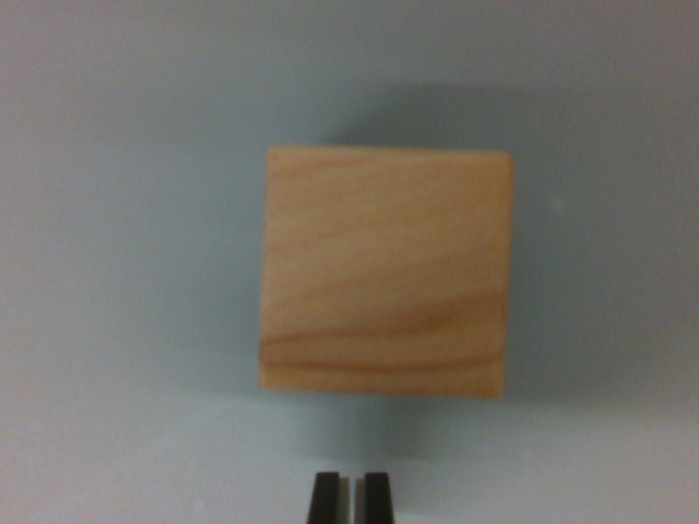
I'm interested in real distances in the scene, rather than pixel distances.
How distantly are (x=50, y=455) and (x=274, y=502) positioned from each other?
55 millimetres

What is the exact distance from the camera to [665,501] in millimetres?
162

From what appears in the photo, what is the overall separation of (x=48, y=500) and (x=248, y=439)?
0.051 metres

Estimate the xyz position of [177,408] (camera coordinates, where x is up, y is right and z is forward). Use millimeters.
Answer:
(-34, -43, 162)

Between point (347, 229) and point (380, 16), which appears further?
point (380, 16)

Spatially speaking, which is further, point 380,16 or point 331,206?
point 380,16

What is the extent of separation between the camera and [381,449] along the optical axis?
0.162 meters

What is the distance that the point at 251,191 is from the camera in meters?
0.160

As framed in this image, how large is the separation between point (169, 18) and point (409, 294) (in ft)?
0.301

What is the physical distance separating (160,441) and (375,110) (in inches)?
3.74

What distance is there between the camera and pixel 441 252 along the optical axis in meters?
0.117

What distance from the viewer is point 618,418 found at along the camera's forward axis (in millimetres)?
162

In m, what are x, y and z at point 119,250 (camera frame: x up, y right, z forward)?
(0.004, -0.056, 0.161)

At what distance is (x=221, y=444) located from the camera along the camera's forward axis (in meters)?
0.163

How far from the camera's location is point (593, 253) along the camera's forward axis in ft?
0.524

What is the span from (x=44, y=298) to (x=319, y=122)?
78mm

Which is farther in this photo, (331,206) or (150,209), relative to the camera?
(150,209)

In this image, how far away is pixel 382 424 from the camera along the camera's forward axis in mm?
162

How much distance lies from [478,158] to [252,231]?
2.53 inches

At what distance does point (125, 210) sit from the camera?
160 millimetres

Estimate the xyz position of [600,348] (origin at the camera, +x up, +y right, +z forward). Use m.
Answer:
(-0.019, 0.059, 0.161)
